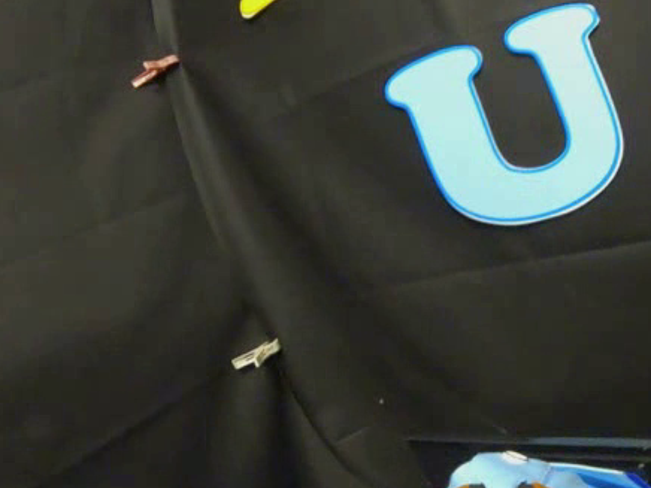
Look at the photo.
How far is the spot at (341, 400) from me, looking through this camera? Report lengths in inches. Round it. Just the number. 39
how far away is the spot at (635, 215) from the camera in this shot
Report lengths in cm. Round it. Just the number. 55
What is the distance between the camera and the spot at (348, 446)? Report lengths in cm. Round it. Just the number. 101
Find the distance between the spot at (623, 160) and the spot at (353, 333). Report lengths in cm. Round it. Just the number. 62
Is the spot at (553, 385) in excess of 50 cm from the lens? yep
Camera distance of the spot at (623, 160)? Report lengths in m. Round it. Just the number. 0.54
